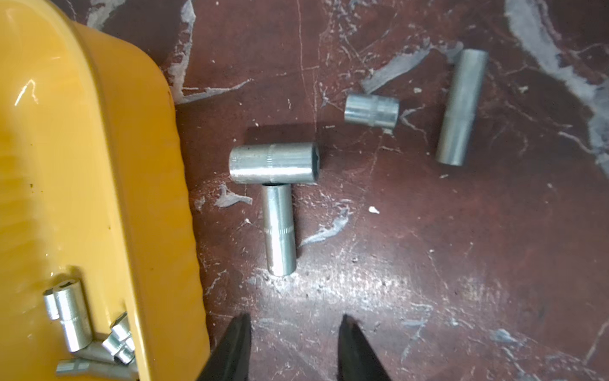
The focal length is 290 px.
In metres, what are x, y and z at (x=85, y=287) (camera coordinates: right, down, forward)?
(-0.173, 0.070, 0.226)

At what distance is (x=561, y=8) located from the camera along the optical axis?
0.120m

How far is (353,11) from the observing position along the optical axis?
13.8cm

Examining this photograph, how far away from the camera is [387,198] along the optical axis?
15.6 cm

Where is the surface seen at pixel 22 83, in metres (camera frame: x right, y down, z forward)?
(-0.203, -0.072, 0.193)

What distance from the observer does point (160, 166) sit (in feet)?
0.491

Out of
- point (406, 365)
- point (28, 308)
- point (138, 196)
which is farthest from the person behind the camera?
point (28, 308)

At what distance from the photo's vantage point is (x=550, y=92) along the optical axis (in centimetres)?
12.9

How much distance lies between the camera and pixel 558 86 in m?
0.127

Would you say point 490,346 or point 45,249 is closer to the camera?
point 490,346

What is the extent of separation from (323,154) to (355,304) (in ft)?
0.274

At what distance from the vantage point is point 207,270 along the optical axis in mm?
196

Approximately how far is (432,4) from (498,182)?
83mm

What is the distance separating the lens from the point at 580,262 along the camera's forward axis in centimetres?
14.3

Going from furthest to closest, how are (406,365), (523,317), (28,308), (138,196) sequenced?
(28,308)
(406,365)
(523,317)
(138,196)

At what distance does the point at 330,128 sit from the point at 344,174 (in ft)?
0.080

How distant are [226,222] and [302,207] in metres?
0.052

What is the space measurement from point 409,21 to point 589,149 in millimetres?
94

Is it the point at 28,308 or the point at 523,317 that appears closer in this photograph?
the point at 523,317

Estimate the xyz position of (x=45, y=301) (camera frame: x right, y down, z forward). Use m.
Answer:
(-0.202, 0.080, 0.222)

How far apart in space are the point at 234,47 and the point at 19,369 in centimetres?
26.2

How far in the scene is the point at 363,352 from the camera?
80mm

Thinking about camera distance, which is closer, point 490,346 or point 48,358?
point 490,346
